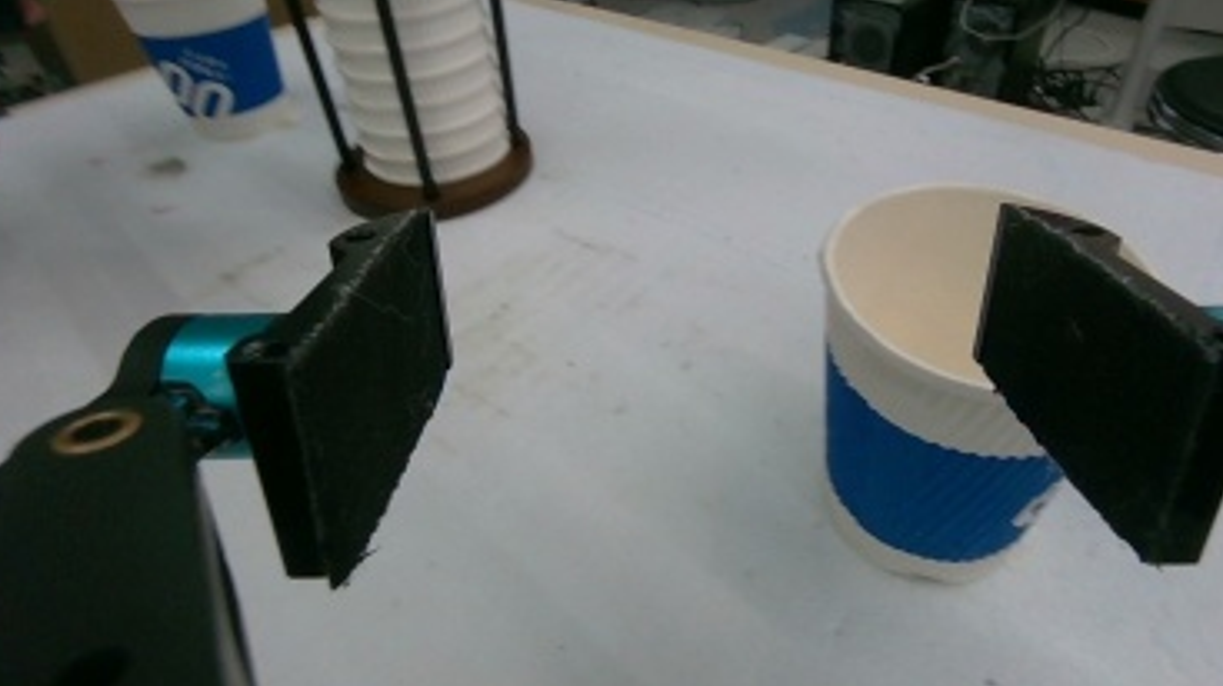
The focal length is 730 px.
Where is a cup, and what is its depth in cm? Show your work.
Position in the image: (198, 21)
Endpoints: (162, 74), (265, 19)
Apparent size = sqrt((265 - 162)^2 + (74 - 19)^2) = 117 px
Physical size ≈ 6.6 cm
Depth = focal length * physical size / apparent size = 730 * 6.6 / 117 = 41.2 cm
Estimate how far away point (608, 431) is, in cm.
25.3
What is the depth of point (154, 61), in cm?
42.0
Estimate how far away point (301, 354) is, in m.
0.07
